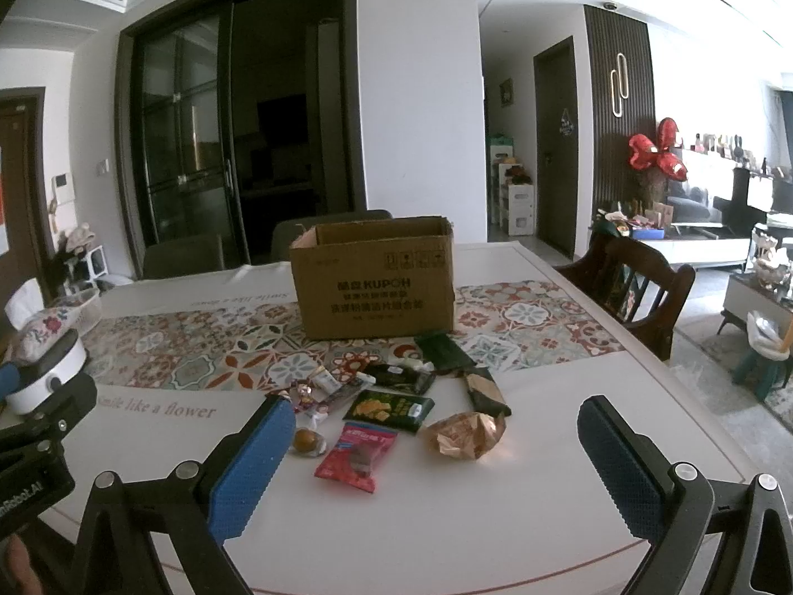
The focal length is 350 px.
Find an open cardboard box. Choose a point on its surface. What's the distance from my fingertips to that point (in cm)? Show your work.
Where the fingertips would meet: pixel (440, 389), depth ~ 12.9 cm
Open cardboard box: pixel (373, 279), depth ~ 46.7 cm
Forward = object depth - fingertip depth = 46.7 - 12.9 = 33.8 cm
Right of the fingertips ~ -8.8 cm
Down from the fingertips ~ -5.7 cm
Straight-line distance = sqrt(forward**2 + right**2 + down**2) = sqrt(33.8**2 + (-8.8)**2 + (-5.7)**2) = 35.4 cm
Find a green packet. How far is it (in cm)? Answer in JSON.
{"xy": [390, 410], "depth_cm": 35.0}
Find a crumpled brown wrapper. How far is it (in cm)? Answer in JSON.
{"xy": [467, 435], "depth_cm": 29.0}
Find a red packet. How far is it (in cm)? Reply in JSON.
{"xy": [357, 449], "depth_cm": 29.0}
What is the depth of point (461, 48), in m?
1.363
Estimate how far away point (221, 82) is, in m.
1.321
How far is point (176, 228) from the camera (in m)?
1.610
